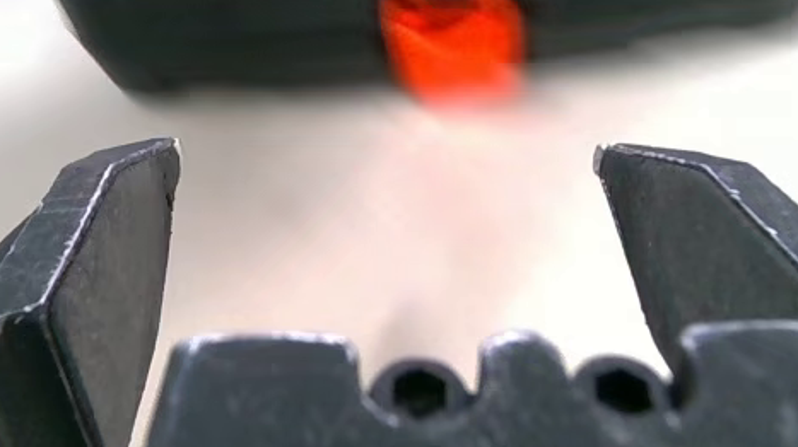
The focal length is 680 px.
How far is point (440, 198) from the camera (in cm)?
17.0
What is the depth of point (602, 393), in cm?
5.7
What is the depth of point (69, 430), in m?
0.06
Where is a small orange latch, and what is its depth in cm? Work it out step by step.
Location: (450, 24)
Edges: (383, 32), (523, 32)
Apparent size = 523 - 383 = 140 px
Physical size: about 3.9 cm
Distance = focal length * physical size / apparent size = 680 * 3.9 / 140 = 18.9 cm
